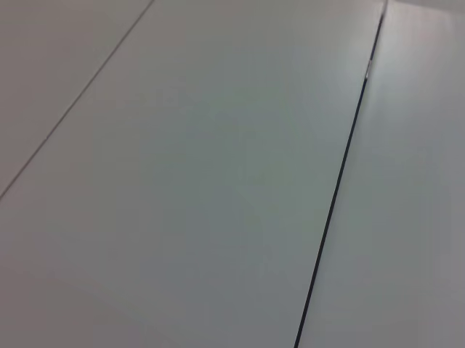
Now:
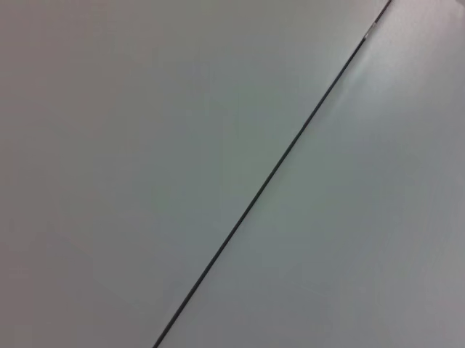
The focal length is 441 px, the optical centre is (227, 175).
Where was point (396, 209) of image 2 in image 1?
[454, 235]
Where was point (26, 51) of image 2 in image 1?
[76, 198]
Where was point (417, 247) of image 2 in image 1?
out of view
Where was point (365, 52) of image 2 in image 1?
[371, 93]
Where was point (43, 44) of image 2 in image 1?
[89, 187]
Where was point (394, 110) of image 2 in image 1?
[417, 138]
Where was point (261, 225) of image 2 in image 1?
[330, 291]
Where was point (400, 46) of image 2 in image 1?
[402, 76]
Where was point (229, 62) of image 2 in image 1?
[251, 146]
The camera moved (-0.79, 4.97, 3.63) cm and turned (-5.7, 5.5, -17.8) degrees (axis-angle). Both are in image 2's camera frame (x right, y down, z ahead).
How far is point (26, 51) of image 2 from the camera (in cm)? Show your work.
Same point in image 1: (76, 198)
Lens distortion: small
Without the rotation = (76, 198) rotated by (5.7, -5.5, 17.8) degrees = (34, 99)
Shift in y = 99 - 51 = 48 px
Pixels from centre = 99 - 175 = -76 px
Depth = (focal length · move down - pixels from centre · move ahead) / shift = (441 · 4.97 - (-76) · 3.63) / 48 = (2191.77 - (-275.88)) / 48 = 2467.65 / 48 = 51.4 cm
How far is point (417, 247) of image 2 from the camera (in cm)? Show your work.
Same point in image 1: out of view, so can't triangulate
Depth by eye ≈ 53.1 cm
